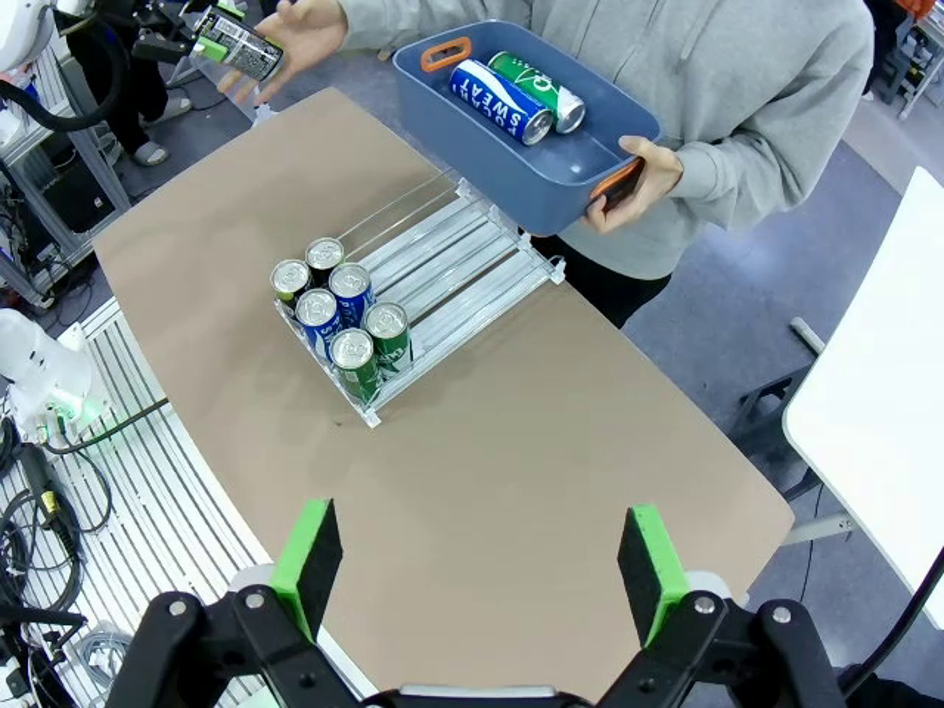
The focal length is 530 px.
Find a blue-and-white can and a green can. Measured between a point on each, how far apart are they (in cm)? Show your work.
Blue-and-white can: pixel (348, 280), depth: about 64.0 cm
Green can: pixel (351, 347), depth: about 60.7 cm
Gap across the image: about 8.5 cm
Depth gap = 64.0 - 60.7 = 3.3 cm
Straight-line distance = sqrt(gap across the image^2 + depth gap^2) = sqrt(8.5^2 + 3.3^2) = 9.1 cm
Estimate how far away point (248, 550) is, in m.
0.76
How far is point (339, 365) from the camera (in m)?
0.60
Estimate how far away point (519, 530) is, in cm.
66.9
